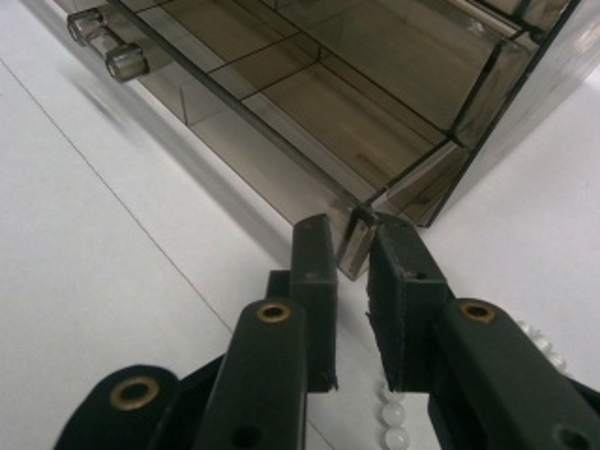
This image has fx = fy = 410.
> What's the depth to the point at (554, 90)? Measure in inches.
about 5.2in
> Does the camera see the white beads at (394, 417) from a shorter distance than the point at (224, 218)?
yes
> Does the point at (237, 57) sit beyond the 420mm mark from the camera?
no
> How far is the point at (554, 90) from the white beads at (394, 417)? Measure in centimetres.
about 11.5cm
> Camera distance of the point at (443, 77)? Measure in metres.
about 0.101m
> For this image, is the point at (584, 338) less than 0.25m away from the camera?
yes
